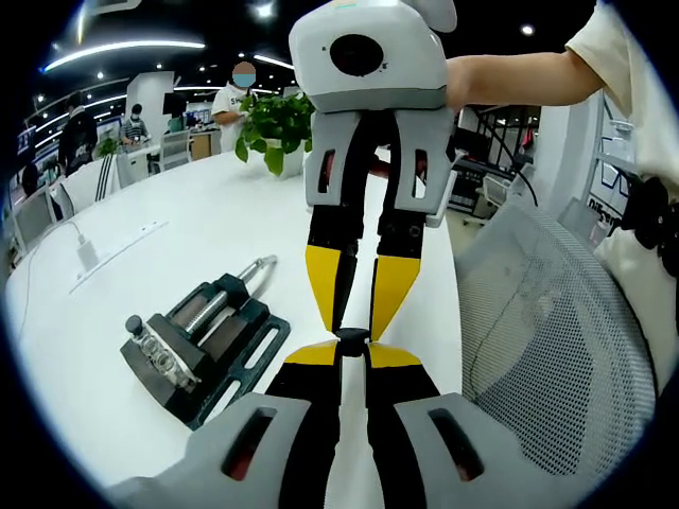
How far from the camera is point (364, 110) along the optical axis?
112 mm

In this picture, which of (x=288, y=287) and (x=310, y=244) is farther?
(x=288, y=287)

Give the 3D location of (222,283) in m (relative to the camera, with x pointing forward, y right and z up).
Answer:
(0.200, -0.127, -0.037)

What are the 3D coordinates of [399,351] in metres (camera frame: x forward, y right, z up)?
(0.096, 0.024, -0.049)

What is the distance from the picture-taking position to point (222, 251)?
31.6cm

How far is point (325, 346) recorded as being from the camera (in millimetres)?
101

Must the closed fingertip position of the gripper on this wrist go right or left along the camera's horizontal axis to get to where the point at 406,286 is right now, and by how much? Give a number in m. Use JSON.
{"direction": "right", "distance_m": 0.024}

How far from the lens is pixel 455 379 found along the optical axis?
179 millimetres

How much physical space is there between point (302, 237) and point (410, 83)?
12.86 inches

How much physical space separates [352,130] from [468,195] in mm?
3013

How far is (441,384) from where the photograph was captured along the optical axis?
6.89 inches

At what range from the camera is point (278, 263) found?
31.2 centimetres

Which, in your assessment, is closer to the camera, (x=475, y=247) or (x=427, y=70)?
(x=427, y=70)

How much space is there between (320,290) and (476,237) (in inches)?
13.02

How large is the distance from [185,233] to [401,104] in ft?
1.390

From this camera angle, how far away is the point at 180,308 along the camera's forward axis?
0.203 m

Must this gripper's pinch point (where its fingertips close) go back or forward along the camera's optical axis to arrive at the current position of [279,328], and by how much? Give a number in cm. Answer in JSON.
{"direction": "forward", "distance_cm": 9.7}

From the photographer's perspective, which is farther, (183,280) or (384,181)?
(384,181)

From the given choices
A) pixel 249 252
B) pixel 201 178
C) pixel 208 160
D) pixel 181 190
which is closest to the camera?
pixel 249 252

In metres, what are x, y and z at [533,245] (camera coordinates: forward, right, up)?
(0.220, 0.241, 0.002)

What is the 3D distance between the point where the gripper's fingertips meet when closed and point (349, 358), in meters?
0.096

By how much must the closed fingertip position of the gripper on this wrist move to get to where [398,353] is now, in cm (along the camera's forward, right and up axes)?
(-2.1, 2.0, 0.9)

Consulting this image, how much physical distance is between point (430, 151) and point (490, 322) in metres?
0.240

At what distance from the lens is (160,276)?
0.243 metres

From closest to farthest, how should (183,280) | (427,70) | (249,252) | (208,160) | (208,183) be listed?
1. (427,70)
2. (183,280)
3. (249,252)
4. (208,183)
5. (208,160)

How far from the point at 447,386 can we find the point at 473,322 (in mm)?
121

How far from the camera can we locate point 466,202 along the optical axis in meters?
2.659
